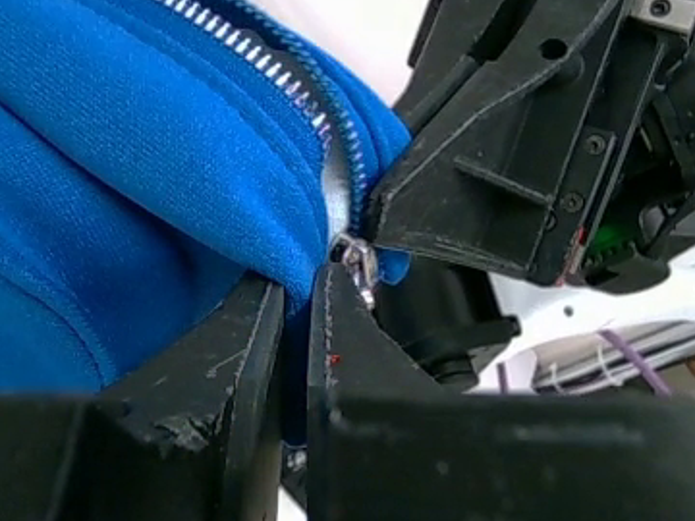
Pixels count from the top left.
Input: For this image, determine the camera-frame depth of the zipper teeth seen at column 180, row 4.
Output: 5.5 inches.
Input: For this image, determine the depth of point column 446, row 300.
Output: 18.4 inches.
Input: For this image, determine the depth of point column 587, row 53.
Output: 8.6 inches.
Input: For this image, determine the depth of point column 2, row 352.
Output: 5.0 inches.
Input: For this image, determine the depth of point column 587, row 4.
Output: 8.2 inches.
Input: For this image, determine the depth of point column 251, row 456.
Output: 3.1 inches.
